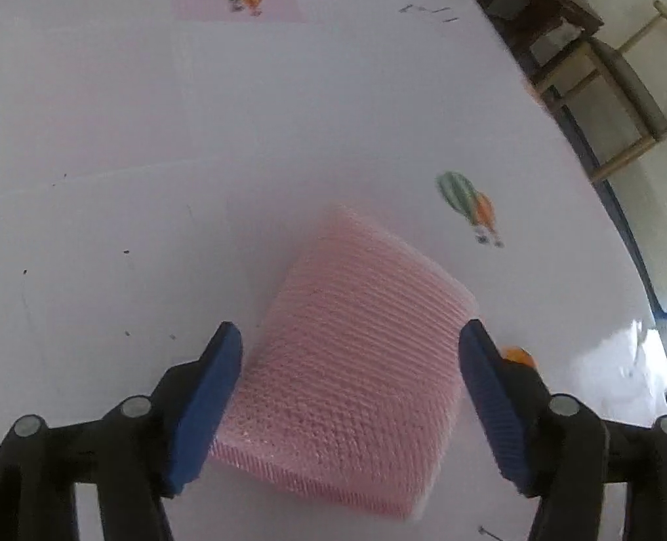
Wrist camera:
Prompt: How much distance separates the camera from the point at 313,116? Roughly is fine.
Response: The point at 313,116 sits about 19 cm away.

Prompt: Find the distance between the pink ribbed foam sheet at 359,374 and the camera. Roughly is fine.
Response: It's 12 cm away.

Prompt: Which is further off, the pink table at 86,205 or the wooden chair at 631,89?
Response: The wooden chair.

